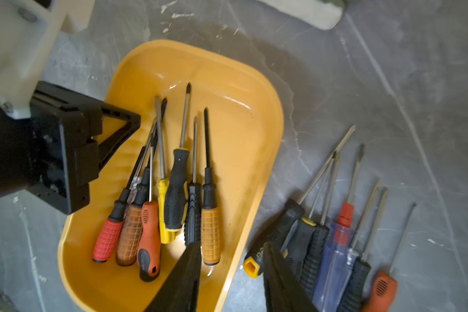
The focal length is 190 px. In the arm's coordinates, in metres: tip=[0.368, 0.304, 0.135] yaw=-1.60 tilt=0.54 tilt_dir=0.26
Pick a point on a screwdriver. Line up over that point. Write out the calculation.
Screwdriver: at (175, 207)
Going straight down, the gripper lands at: (243, 201)
Error right in the picture ~ -0.070 m
Error up in the picture ~ -0.004 m
Picture right, in the arm's axes = (cos(yaw), sin(yaw)) = (cos(-1.60), sin(-1.60)) = (-0.029, -1.000)
Picture up, in the arm's axes = (-sin(yaw), cos(yaw)) = (1.000, -0.029)
Move = error right * picture right + error up * picture up = -0.070 * (-0.029, -1.000) + (-0.004) * (1.000, -0.029) = (-0.002, 0.070) m
New position = tip + move = (0.368, 0.304) + (-0.002, 0.070) = (0.366, 0.374) m
Distance to move = sqrt((-0.002)**2 + 0.070**2) = 0.070 m
Lined up before the move (within 0.02 m)? 0.070 >= 0.02, so no
